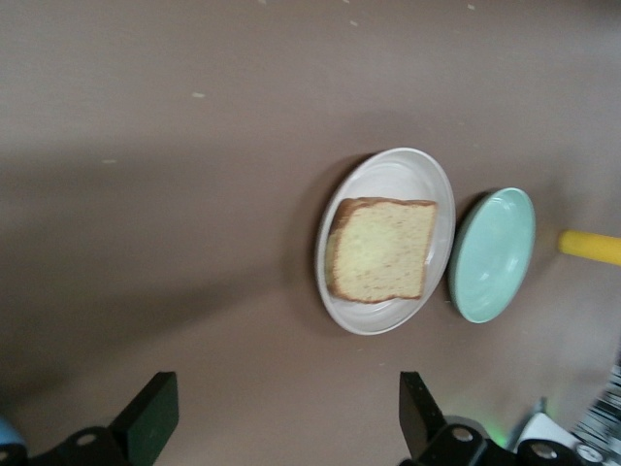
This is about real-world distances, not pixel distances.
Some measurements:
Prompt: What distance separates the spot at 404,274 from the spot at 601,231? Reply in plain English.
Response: distance from the spot at 404,274 to the spot at 601,231 is roughly 73.0 cm

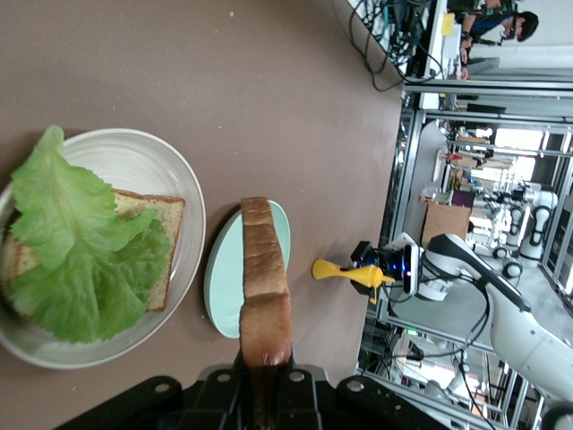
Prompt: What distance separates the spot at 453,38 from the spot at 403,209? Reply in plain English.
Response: distance from the spot at 453,38 to the spot at 403,209 is roughly 118.4 cm

